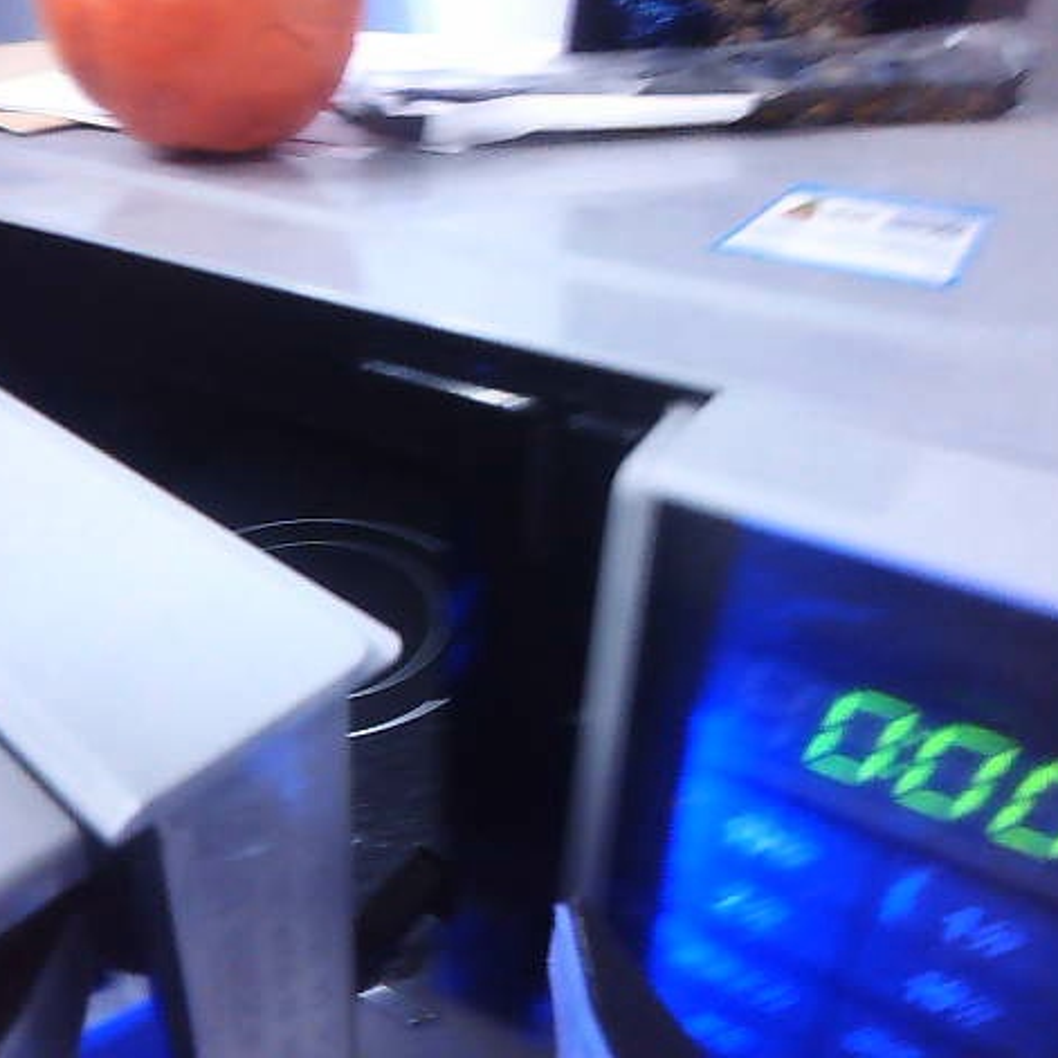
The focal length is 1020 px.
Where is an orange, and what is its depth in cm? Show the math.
Position in the image: (205, 57)
Edges: (61, 67), (347, 67)
Size in the image = 347 - 61 = 286 px
Physical size ~ 6.8 cm
Distance = focal length * physical size / size in the image = 1020 * 6.8 / 286 = 24.3 cm
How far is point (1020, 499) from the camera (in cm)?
13.4
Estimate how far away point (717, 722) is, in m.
0.14
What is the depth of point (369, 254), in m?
0.21
